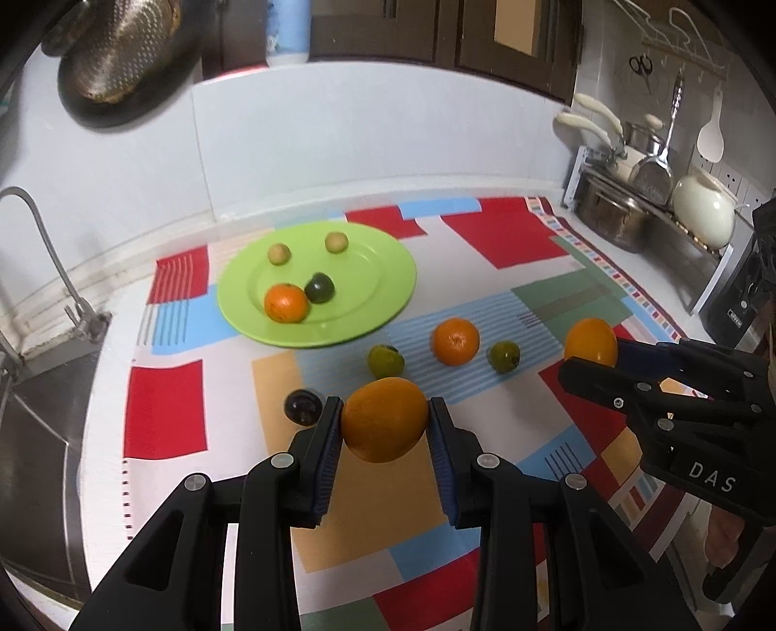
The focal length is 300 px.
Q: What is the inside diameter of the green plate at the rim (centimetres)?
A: Around 19.3 cm
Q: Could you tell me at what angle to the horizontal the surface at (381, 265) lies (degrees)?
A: Around 19 degrees
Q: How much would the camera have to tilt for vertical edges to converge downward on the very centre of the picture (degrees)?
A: Around 46 degrees
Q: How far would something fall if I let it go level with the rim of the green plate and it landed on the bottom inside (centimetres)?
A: Around 1.5 cm
